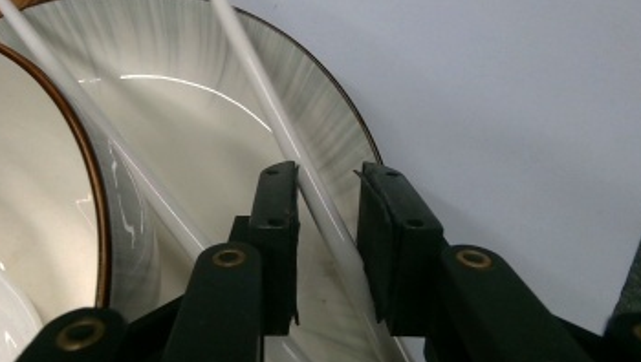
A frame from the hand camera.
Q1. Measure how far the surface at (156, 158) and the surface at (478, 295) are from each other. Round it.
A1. Best guess: 5 in.

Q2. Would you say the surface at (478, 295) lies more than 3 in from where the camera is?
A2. no

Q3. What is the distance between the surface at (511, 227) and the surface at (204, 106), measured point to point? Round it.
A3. Somewhere around 5 in.

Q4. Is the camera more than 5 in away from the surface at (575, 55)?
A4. yes

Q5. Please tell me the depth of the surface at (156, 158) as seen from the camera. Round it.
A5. Around 6 in.

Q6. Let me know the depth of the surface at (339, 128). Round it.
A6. It's about 5 in away.

